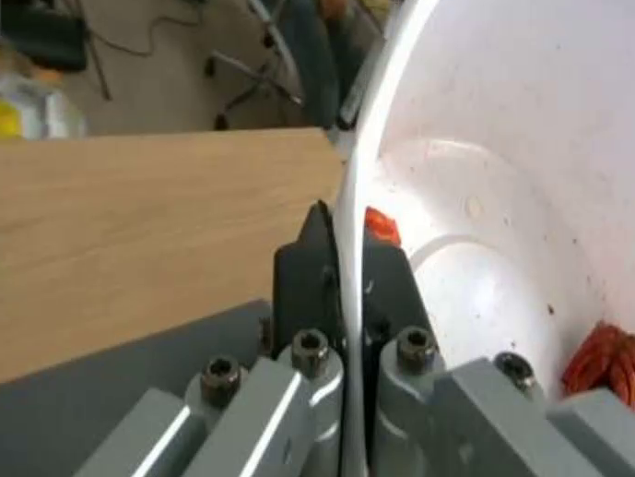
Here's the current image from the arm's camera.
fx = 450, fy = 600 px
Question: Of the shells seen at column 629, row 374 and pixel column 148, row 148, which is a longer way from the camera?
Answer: Pixel column 148, row 148.

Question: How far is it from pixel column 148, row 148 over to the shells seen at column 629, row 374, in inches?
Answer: 24.5 in.

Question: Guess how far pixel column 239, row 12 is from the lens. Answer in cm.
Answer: 297.2 cm.

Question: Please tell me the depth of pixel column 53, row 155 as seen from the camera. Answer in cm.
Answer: 58.3 cm.

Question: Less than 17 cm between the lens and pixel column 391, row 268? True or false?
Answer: True.

